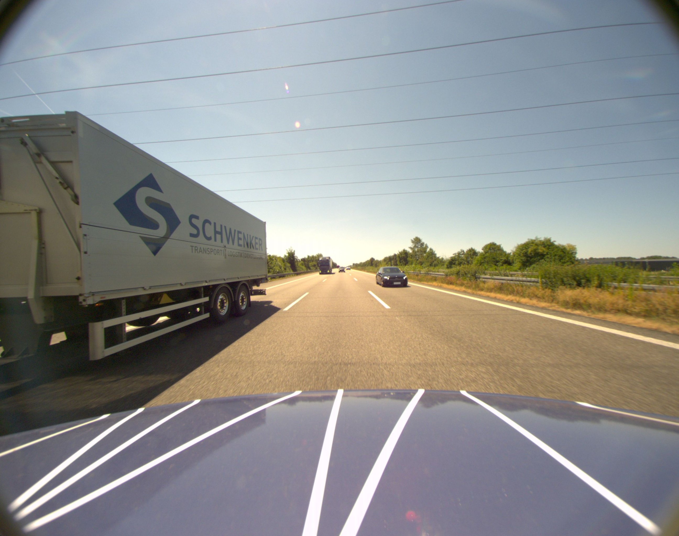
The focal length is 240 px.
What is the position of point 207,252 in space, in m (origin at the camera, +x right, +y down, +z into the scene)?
(-3.22, -0.43, 5.76)

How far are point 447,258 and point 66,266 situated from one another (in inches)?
2835

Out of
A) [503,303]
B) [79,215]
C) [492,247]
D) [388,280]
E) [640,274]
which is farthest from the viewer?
[492,247]

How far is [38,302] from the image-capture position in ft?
10.2

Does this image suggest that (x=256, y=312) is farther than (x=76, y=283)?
Yes

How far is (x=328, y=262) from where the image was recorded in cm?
5504

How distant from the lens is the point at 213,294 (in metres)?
6.21

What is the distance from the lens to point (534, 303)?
30.7 feet

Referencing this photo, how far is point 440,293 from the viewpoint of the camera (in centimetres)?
1326

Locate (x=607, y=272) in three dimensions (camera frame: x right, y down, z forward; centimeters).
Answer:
(867, 5, 775)

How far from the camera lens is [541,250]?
35.9 m

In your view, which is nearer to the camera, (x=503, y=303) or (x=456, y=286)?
(x=503, y=303)

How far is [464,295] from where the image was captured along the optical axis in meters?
12.2

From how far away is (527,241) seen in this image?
3857 centimetres

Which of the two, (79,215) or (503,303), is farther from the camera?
(503,303)

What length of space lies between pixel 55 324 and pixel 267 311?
20.0 ft

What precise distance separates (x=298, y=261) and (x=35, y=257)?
65451 mm

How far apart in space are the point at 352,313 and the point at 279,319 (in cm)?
249

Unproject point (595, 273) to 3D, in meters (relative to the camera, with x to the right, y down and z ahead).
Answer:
(8.72, 0.08, 8.18)

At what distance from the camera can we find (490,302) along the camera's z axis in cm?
968

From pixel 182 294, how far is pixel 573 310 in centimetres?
1088

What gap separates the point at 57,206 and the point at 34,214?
0.36m

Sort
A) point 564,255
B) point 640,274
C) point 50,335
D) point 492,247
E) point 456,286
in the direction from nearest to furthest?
point 50,335 → point 640,274 → point 456,286 → point 564,255 → point 492,247
